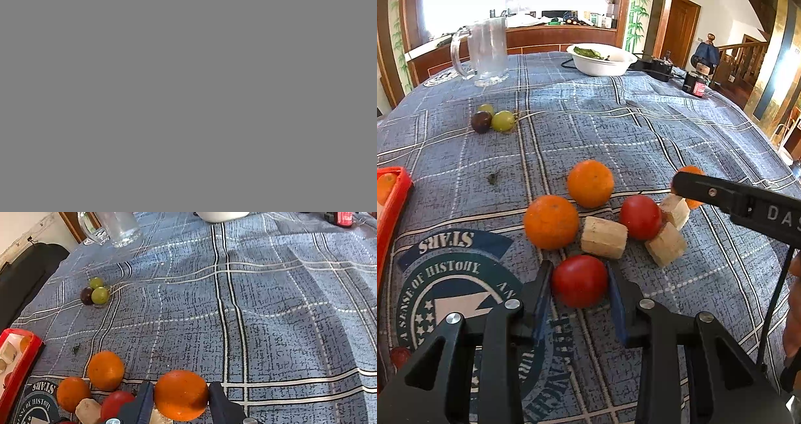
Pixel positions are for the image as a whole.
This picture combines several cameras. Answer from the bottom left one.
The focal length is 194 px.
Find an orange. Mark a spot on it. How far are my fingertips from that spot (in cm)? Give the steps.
Where the fingertips would meet: pixel (181, 390), depth ≈ 12.9 cm
Orange: pixel (181, 395), depth ≈ 10.9 cm
Ahead = object depth − fingertip depth = 10.9 − 12.9 = -2.0 cm
Right of the fingertips ≈ 0.0 cm
Down from the fingertips ≈ -0.2 cm
Straight-line distance = √(ahead² + right² + down²) = √((-2.0)² + 0.0² + (-0.2)²) = 2.0 cm
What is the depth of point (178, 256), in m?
0.274
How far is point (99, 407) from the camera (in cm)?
15.0
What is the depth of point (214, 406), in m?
0.099
